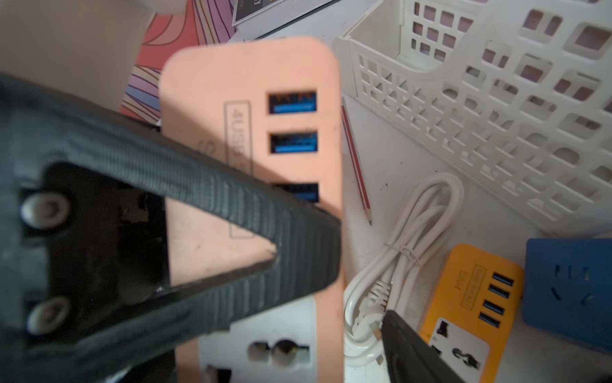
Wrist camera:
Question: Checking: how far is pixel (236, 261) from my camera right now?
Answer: about 64 millimeters

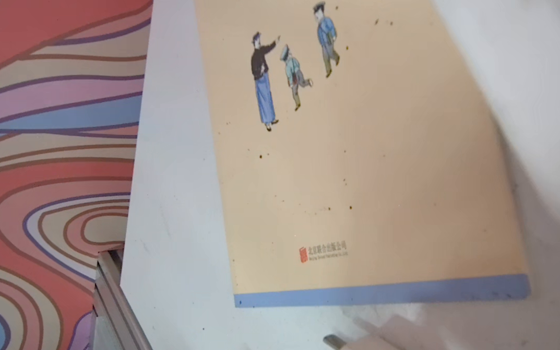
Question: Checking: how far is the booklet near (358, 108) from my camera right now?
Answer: about 146 millimeters

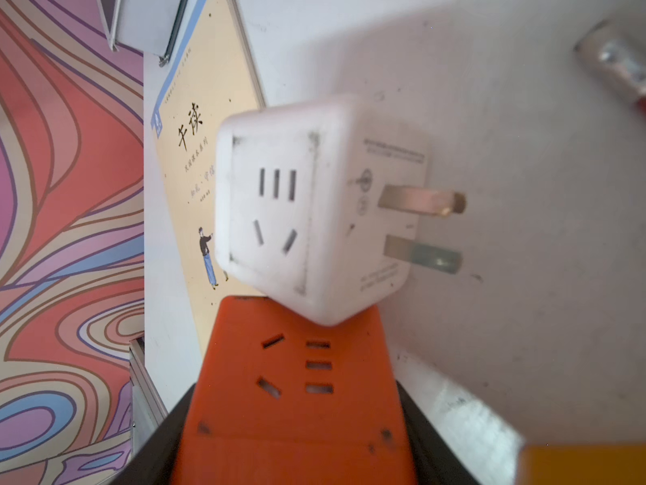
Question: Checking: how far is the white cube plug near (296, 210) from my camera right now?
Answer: about 76 millimeters

